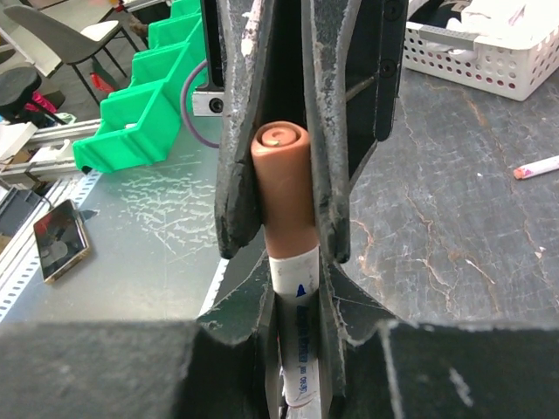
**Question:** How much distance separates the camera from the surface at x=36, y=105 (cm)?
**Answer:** 231.6 cm

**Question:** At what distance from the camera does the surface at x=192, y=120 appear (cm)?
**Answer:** 70.9 cm

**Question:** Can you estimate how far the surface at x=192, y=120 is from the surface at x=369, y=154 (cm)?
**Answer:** 61.8 cm

